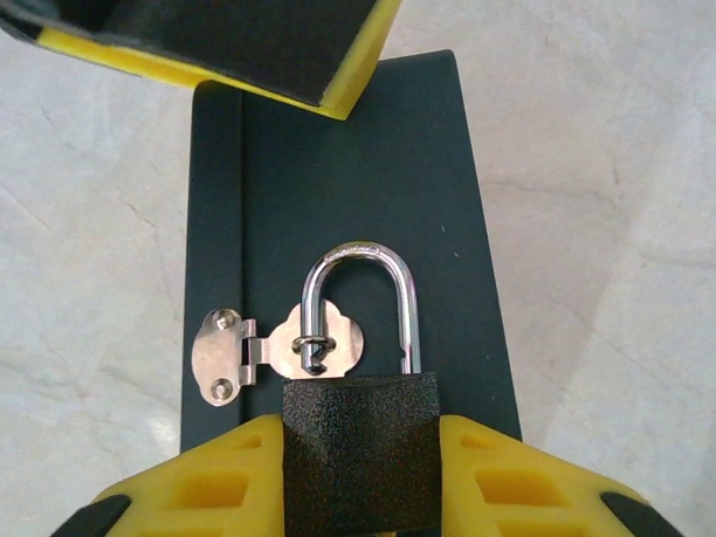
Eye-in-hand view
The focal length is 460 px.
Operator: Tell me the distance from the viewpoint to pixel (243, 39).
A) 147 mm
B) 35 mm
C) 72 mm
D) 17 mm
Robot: C
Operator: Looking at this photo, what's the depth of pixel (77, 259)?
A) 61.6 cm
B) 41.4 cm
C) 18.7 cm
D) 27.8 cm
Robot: D
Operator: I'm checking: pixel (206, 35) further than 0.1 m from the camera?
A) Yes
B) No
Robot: B
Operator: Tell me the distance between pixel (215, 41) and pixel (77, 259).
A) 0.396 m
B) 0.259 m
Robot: B
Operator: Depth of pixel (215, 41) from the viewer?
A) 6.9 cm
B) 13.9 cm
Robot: A
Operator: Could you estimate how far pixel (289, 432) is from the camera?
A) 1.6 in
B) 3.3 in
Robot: B
